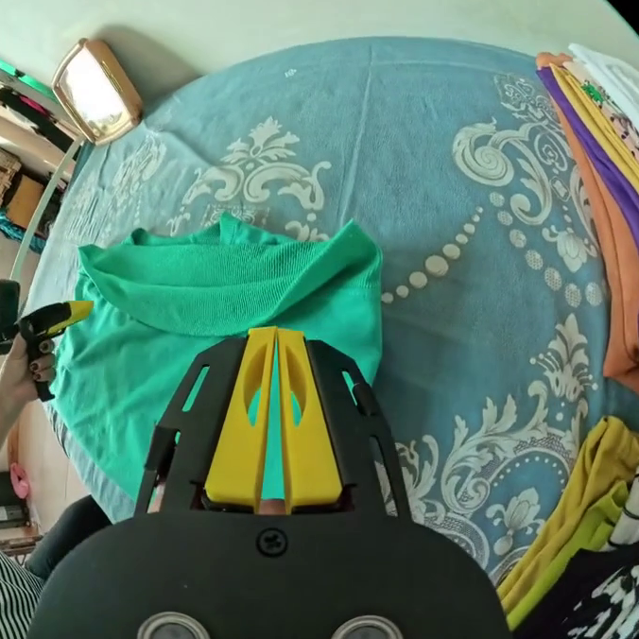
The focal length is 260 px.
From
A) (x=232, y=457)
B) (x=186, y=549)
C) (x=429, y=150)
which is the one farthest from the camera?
(x=429, y=150)

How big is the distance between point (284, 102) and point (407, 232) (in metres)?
0.332

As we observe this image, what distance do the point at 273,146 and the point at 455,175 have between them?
25.4cm

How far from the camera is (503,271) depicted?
0.218 meters

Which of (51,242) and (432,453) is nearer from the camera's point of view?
(432,453)

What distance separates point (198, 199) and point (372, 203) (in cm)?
27.9

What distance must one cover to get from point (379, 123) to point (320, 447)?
1.256 feet

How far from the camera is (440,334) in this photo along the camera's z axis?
0.224 metres

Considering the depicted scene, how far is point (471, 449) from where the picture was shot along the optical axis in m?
0.190

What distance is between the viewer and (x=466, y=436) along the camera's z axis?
194mm

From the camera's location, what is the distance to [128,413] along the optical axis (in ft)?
0.957

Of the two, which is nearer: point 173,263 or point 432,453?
point 432,453

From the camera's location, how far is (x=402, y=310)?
0.788 ft

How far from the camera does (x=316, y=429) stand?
0.074m

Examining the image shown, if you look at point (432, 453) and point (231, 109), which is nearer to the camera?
point (432, 453)

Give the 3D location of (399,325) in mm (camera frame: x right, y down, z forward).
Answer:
(73, 5, 237)

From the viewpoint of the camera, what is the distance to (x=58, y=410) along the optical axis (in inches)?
12.96

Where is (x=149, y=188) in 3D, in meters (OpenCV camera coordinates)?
(-0.345, -0.287, 0.447)

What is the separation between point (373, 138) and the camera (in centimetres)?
29.6

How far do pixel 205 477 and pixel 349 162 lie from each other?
13.59 inches

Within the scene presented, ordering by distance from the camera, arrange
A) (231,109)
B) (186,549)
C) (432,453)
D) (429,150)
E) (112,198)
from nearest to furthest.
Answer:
(186,549)
(432,453)
(429,150)
(231,109)
(112,198)

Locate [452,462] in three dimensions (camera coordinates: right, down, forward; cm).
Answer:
(11.8, 11.7, 19.3)

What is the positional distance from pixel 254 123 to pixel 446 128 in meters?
0.303
